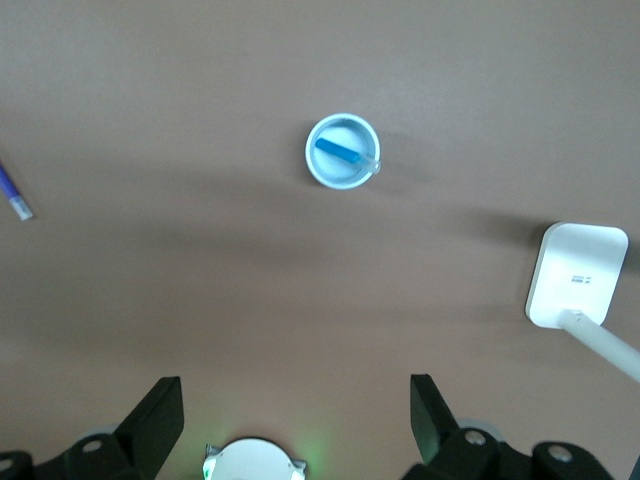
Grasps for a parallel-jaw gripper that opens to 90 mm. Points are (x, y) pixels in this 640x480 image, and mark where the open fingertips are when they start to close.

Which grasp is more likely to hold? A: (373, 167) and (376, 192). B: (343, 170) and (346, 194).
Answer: B

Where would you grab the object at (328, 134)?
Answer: [[342, 168], [390, 169]]

